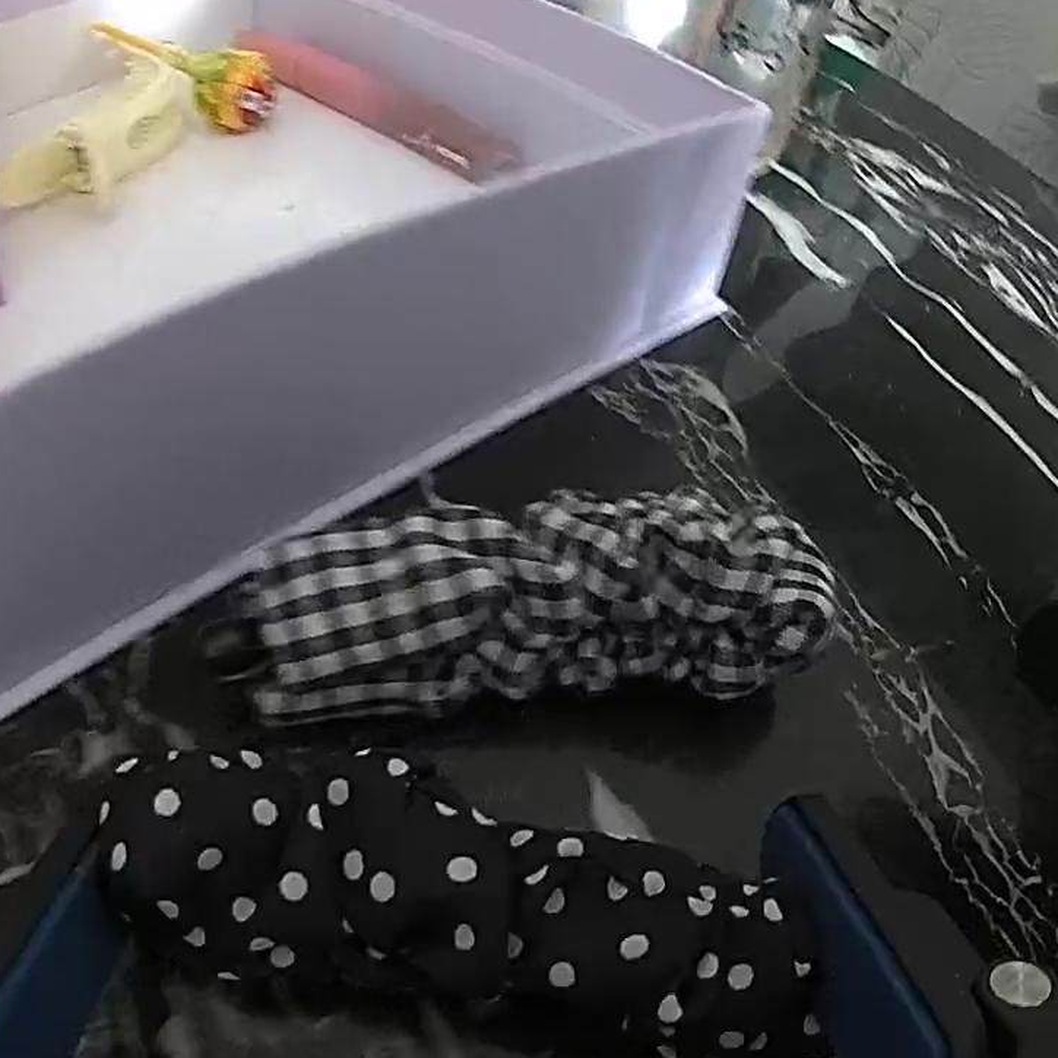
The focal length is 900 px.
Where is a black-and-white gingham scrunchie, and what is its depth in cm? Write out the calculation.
Position in the image: (431, 610)
Edge pixels: (532, 505), (543, 690)
Span in the image = sqrt((543 - 532)**2 + (690 - 505)**2) = 185 px
Physical span ~ 2.8 cm
Distance = focal length * physical span / span in the image = 900 * 2.8 / 185 = 13.6 cm
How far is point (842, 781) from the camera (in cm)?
13.9
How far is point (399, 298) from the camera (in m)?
0.137
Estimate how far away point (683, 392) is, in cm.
19.5
